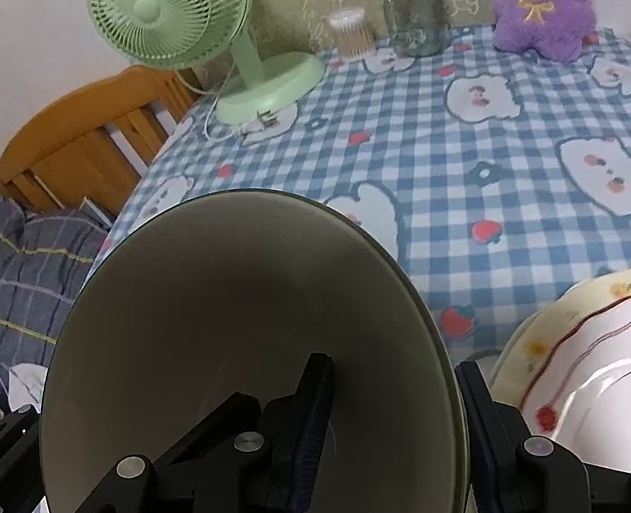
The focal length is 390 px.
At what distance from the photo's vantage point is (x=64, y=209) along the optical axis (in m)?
0.995

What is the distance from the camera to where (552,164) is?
286mm

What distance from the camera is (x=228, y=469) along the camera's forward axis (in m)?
0.070

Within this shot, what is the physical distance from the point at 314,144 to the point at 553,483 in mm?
399

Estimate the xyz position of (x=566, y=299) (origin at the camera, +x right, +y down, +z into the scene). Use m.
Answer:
(0.132, 0.022, 0.178)

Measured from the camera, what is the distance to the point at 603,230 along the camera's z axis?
9.10 inches

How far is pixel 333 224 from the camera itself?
0.094m

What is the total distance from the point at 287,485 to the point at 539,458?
0.168ft

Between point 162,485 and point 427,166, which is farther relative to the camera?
point 427,166

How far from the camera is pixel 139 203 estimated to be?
0.483m

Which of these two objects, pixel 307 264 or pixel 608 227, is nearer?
pixel 307 264

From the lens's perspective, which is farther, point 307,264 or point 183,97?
point 183,97

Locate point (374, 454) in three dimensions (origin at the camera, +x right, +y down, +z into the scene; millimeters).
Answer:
(15, 56, 101)

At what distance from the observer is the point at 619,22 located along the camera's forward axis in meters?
0.386

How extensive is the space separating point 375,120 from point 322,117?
0.233ft

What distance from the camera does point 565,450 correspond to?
62 mm

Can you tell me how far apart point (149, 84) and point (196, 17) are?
1.146ft

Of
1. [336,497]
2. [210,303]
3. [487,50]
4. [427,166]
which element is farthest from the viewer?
[487,50]

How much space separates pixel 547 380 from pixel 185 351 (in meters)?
0.154

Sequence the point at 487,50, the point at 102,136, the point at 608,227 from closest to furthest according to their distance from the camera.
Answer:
the point at 608,227 → the point at 487,50 → the point at 102,136

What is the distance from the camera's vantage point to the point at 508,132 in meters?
0.326

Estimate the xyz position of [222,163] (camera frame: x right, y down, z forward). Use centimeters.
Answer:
(-11.5, -11.1, 46.0)

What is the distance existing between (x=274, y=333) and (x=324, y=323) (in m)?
0.022
